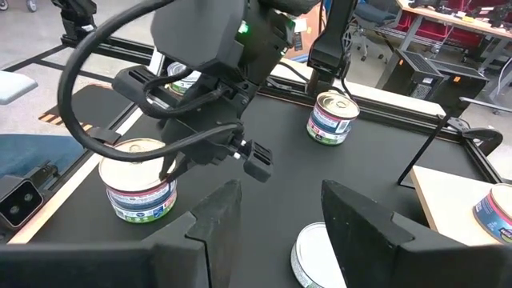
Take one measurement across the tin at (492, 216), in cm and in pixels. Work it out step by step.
Real size ≈ 6.8 cm
Opposite edges: (492, 187), (492, 236)
Apparent size = 236 − 187 = 49 px
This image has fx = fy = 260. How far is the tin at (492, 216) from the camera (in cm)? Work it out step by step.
Distance = focal length × real size ÷ apparent size = 260 × 6.8 ÷ 49 = 36.1 cm
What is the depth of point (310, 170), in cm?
46.0
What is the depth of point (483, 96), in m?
3.03
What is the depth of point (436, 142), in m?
0.60
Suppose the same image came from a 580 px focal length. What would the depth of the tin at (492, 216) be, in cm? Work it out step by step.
Distance = focal length × real size ÷ apparent size = 580 × 6.8 ÷ 49 = 80.5 cm
